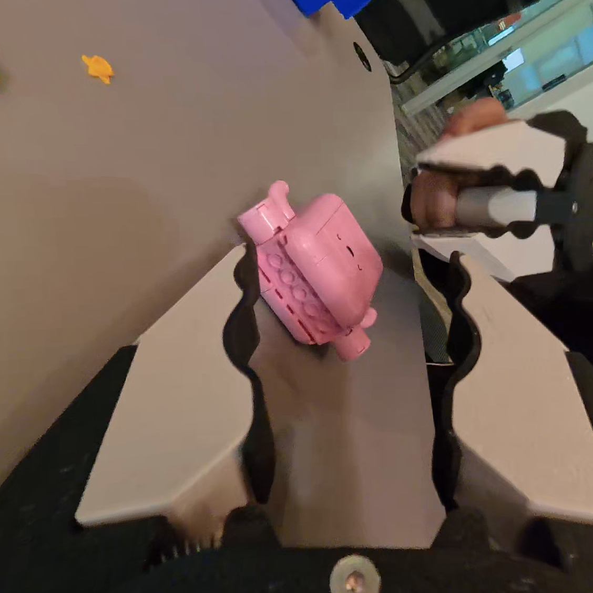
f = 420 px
Q: Can you estimate how far the grey desk at (86, 183) is from the pink lego build at (313, 270)?
A: 0.076 m
Q: Say the depth of the pink lego build at (313, 270).
A: 0.158 m
Q: Where along the depth axis is the tiny orange star at (97, 68), counting from the camera?
A: 0.157 m
